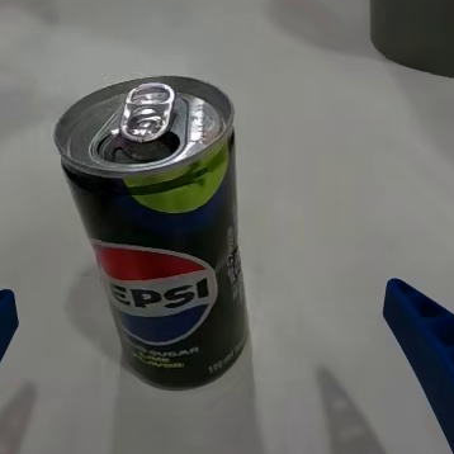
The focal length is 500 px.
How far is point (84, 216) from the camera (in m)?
0.141
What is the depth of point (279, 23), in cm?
46.6
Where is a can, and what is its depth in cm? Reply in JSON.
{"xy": [155, 187], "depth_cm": 12.5}
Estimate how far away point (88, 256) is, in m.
0.241
